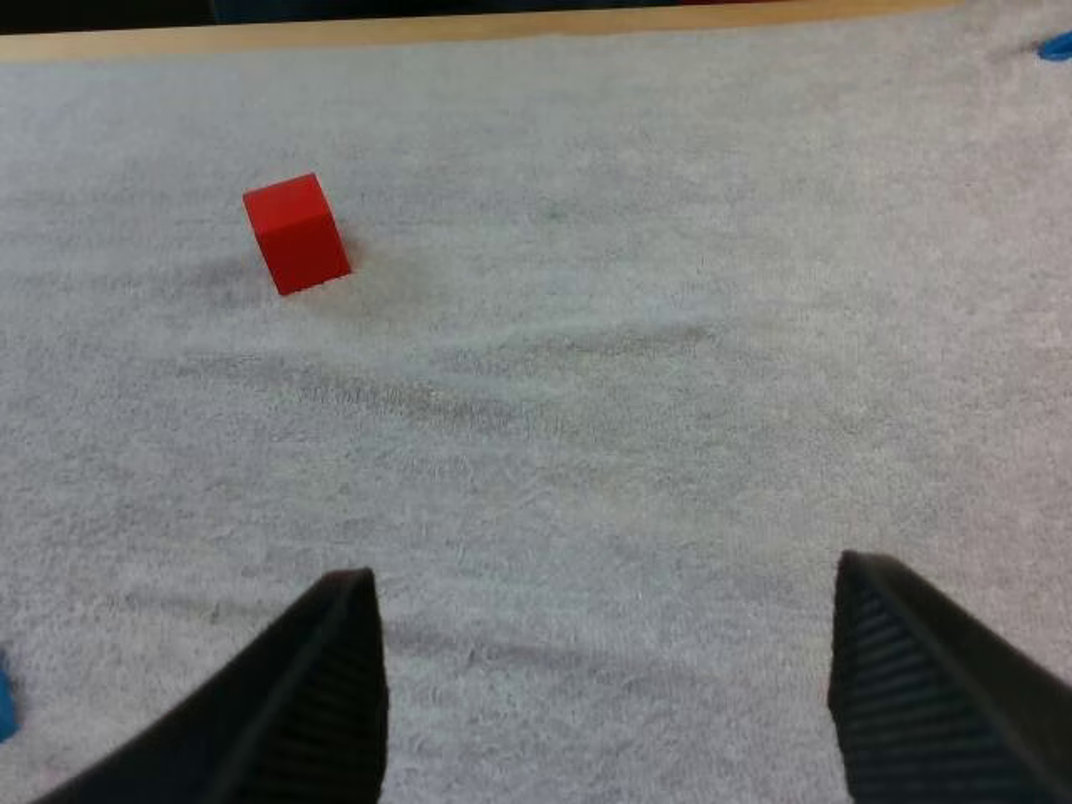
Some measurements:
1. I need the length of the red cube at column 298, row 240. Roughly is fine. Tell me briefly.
The longest measurement of the red cube at column 298, row 240 is around 2 inches.
